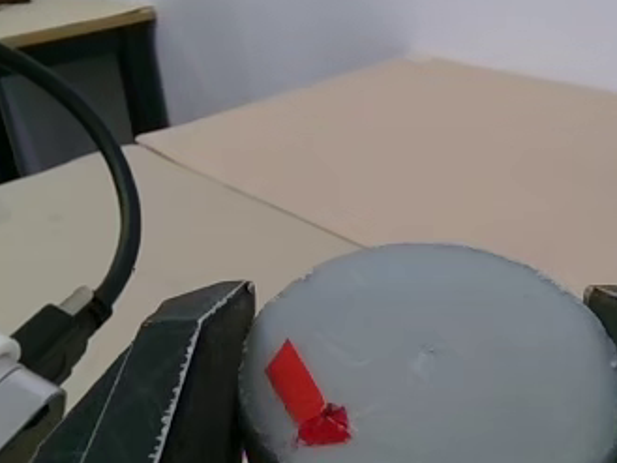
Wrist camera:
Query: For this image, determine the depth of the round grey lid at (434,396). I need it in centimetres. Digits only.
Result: 8.1
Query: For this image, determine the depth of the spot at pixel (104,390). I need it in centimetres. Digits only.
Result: 7.0
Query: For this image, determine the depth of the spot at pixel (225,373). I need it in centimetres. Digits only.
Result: 8.4
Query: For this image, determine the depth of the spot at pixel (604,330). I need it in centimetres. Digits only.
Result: 9.0
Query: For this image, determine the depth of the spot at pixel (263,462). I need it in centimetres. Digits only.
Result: 8.1
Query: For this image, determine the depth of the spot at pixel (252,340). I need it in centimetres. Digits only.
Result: 9.3
